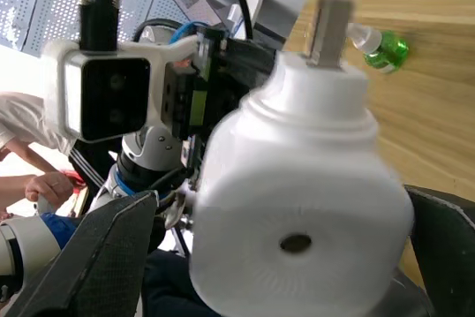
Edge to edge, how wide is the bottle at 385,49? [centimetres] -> 4.0 centimetres.
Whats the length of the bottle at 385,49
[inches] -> 2.4 inches.
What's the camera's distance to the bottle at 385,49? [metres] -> 0.388 metres.
